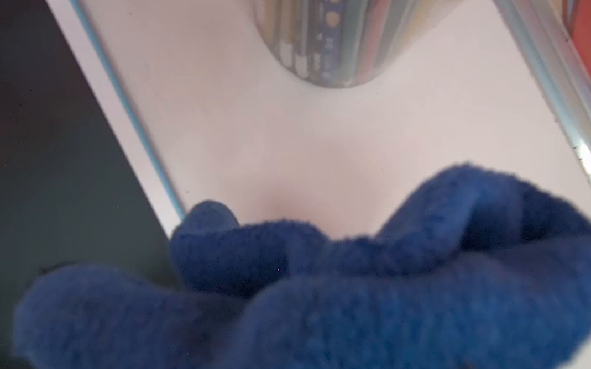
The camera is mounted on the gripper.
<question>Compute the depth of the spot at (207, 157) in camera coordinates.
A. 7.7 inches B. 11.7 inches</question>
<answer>A.</answer>
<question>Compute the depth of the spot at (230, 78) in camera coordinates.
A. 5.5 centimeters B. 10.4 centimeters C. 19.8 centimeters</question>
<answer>C.</answer>
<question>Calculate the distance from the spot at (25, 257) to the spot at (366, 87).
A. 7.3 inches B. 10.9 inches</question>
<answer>A.</answer>
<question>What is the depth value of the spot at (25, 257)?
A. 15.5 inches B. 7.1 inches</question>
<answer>B.</answer>
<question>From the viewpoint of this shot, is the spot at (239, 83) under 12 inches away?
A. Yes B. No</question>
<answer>A.</answer>
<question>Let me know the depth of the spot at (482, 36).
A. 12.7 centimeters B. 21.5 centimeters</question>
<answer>B.</answer>
